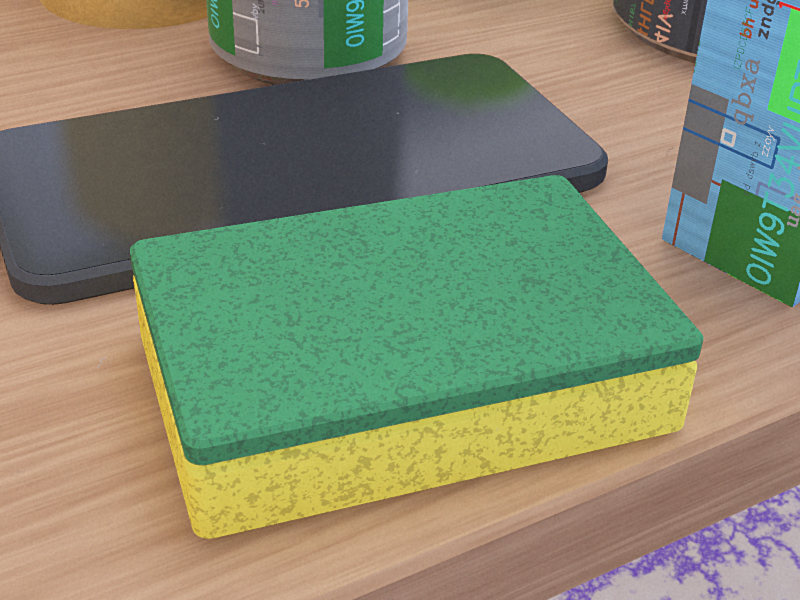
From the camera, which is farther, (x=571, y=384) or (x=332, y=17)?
(x=332, y=17)

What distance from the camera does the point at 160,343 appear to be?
0.221 m

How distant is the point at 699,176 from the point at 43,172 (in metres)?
0.164

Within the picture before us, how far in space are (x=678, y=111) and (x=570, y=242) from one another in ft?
0.408

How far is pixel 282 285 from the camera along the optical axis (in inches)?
9.30

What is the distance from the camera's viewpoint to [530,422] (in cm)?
22.3

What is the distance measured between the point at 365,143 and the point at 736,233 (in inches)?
3.98

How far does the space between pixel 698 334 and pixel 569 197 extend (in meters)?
0.053

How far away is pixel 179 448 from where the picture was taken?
211 mm

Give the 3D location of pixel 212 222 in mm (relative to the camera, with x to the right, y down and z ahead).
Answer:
(-45, -19, 285)

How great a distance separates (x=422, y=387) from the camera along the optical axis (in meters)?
0.212

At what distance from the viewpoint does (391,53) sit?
14.37 inches

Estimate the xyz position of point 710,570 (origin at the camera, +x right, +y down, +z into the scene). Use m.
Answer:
(0.292, 0.255, 1.108)

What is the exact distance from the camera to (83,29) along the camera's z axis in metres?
0.393

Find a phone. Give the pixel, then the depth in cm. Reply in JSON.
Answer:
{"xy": [267, 162], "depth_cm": 30.9}

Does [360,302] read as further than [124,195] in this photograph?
No

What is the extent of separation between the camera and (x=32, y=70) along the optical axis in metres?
0.367

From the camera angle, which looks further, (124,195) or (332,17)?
(332,17)
